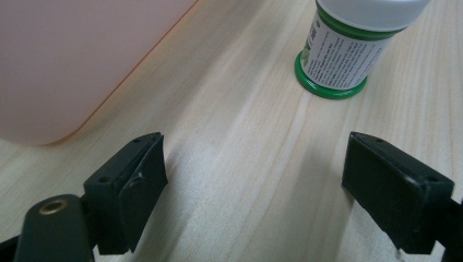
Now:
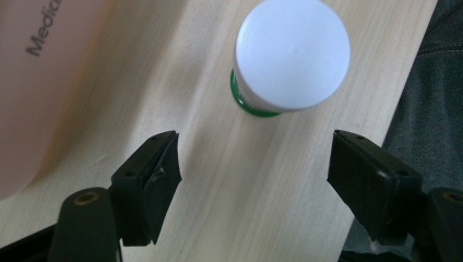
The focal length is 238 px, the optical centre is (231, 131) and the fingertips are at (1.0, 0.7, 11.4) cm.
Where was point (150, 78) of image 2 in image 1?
[215, 61]
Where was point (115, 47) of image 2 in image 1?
[188, 39]
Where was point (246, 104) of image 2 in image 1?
[312, 84]
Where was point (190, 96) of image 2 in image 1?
[253, 78]
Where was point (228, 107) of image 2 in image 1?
[293, 89]
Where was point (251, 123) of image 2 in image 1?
[319, 105]
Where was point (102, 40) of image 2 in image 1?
[177, 34]
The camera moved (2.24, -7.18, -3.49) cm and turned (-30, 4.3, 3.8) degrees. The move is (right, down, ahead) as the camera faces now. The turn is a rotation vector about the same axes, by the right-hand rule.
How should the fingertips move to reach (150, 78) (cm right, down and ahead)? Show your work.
In image 1: (215, 61)
Lens distortion: small
Corrected for the turn = (215, 61) rotated by (30, -4.3, -3.8) degrees = (175, -118)
Parallax in y = -118 - 78 = -196 px
Pixels from centre = -118 - 131 = -249 px
Depth = (focal length × move down - pixels from centre × move ahead) / parallax = (238 × (-7.18) - (-249) × (-3.49)) / (-196) = (-1708.84 - 869.01) / (-196) = -2577.85 / (-196) = 13.2 cm
Right of the camera = (x - centre x) × depth / focal length = (150 - 231) × 13.2 / 238 = -4.5 cm
Down from the camera = (y - centre y) × depth / focal length = (78 - 131) × 13.2 / 238 = -2.9 cm
Offset = (right, down, depth) - fingertips = (-4.5, -2.9, 13.2) - (1.0, 0.7, 11.4) = (-5.5, -3.6, 1.8) cm
Would the fingertips close on that exact spot? no
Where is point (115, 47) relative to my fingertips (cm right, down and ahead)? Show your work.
In image 1: (188, 39)
Lens distortion: small
Corrected for the turn = (188, 39) rotated by (30, -4.3, -3.8) degrees = (128, -163)
Parallax in y = -163 - 47 = -210 px
Pixels from centre = -163 - 131 = -294 px
Depth = (focal length × move down - pixels from centre × move ahead) / parallax = (238 × (-7.18) - (-294) × (-3.49)) / (-210) = (-1708.84 - 1026.06) / (-210) = -2734.9 / (-210) = 13.0 cm
Right of the camera = (x - centre x) × depth / focal length = (115 - 231) × 13.0 / 238 = -6.3 cm
Down from the camera = (y - centre y) × depth / focal length = (47 - 131) × 13.0 / 238 = -4.6 cm
Offset = (right, down, depth) - fingertips = (-6.3, -4.6, 13.0) - (1.0, 0.7, 11.4) = (-7.3, -5.3, 1.6) cm
Would the fingertips close on that exact spot? no
